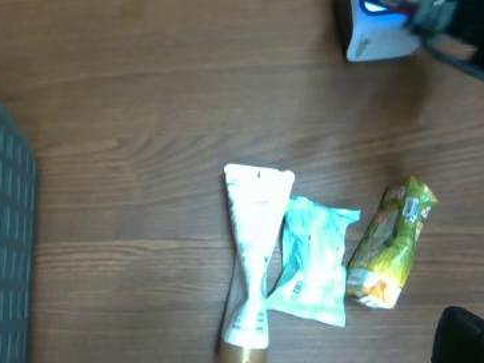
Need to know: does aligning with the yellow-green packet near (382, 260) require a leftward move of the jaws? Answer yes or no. no
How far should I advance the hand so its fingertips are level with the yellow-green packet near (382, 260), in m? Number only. 0.273
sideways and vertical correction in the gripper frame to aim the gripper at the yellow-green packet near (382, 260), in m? right: 0.179 / down: 0.186
